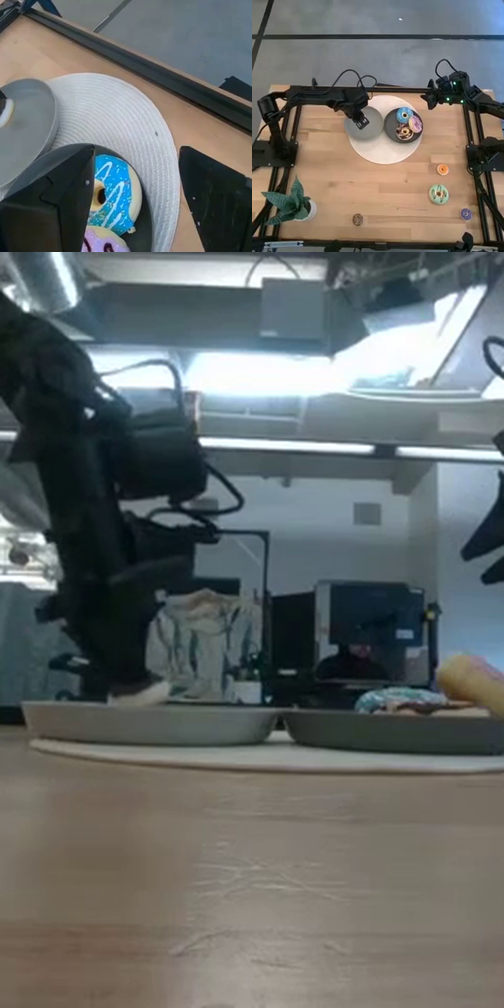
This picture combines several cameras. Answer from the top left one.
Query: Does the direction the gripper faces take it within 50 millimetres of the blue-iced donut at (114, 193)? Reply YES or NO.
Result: NO
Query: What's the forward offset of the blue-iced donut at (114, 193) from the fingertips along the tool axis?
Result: 8.5 centimetres
